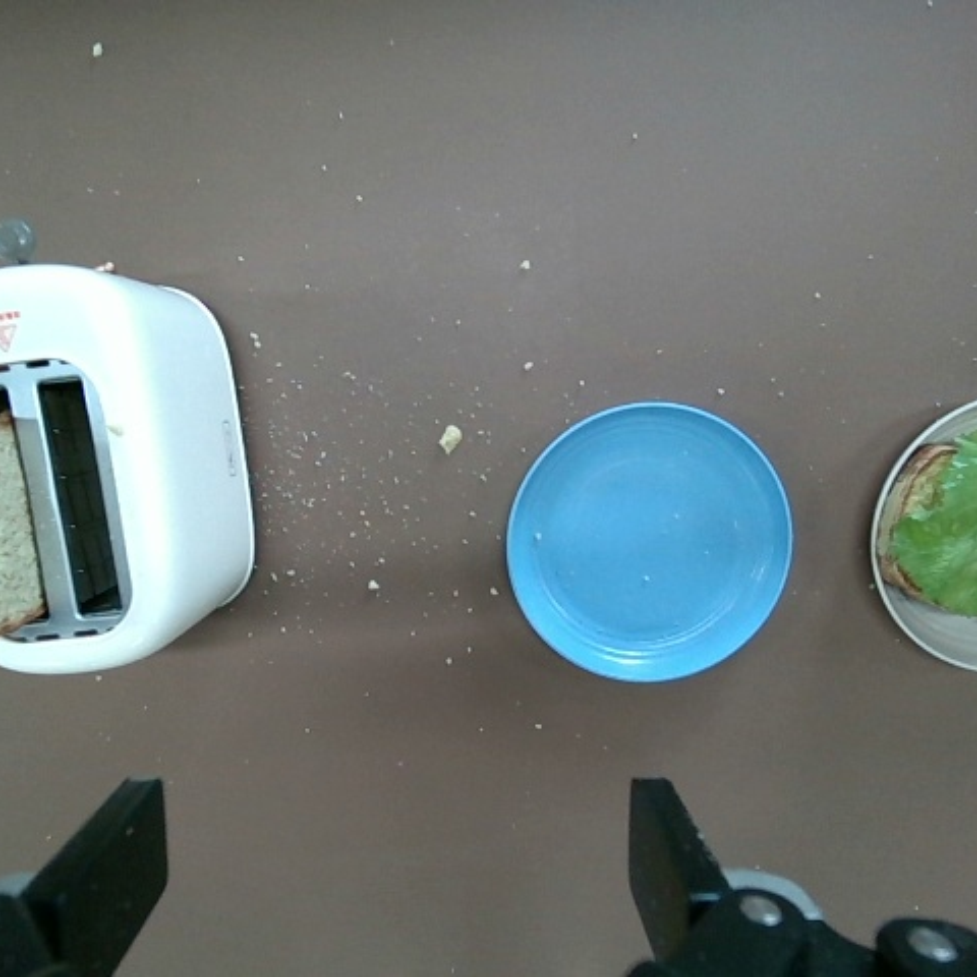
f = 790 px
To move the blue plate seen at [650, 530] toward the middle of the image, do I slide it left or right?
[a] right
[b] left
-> b
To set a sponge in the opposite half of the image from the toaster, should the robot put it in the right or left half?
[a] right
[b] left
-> a
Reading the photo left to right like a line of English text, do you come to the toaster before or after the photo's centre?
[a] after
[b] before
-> b
